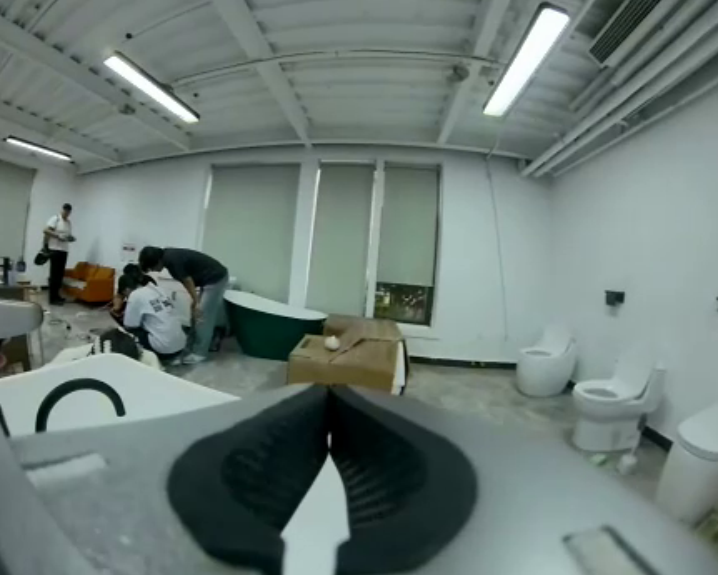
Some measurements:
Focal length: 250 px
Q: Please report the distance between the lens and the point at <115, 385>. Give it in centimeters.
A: 82.5 centimeters
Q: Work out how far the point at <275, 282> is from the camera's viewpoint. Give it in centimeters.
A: 344.1 centimeters
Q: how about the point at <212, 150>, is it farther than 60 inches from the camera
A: yep
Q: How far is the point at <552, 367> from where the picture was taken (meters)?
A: 2.214 meters
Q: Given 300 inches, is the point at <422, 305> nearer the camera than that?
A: yep
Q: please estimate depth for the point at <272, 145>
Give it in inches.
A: 127.2 inches
